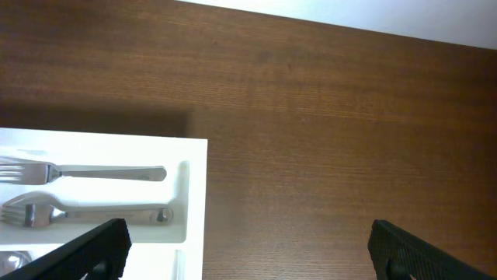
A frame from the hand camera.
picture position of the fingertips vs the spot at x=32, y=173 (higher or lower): lower
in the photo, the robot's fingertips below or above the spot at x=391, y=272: above
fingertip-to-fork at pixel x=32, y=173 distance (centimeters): 32.4
